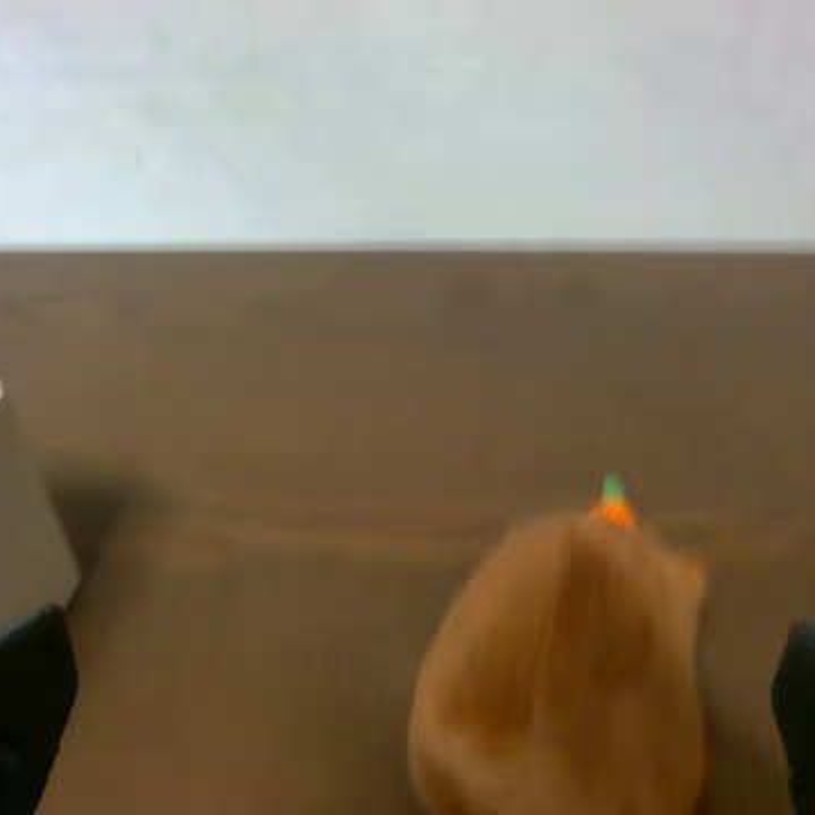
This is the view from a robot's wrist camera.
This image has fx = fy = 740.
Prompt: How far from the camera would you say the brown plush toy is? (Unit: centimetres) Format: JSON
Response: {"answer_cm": 20.5}

